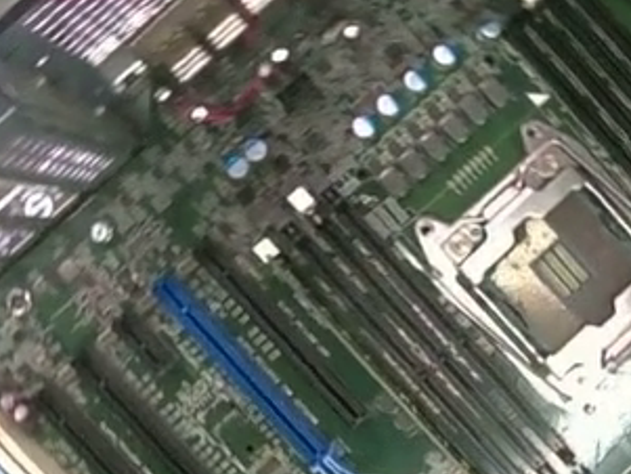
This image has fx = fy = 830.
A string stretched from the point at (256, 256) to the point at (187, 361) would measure 4.9 cm.
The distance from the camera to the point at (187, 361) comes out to 32.7 cm.
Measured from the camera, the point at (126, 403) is 32.0 cm away.
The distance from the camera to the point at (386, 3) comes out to 32.2 cm.
